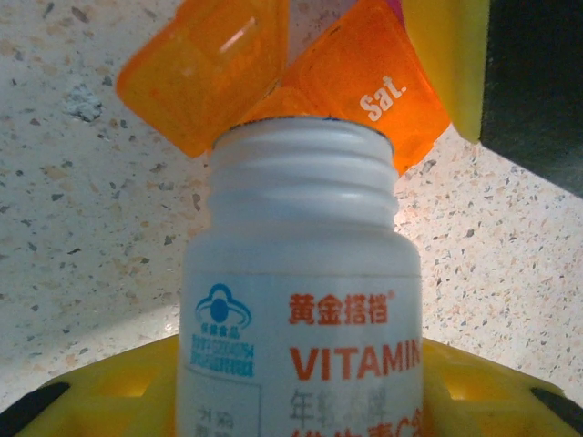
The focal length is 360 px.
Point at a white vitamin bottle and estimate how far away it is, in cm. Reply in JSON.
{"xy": [305, 300], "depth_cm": 5.0}
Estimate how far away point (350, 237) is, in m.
0.053
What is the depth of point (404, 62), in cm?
8.5
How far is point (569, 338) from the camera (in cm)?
18.3
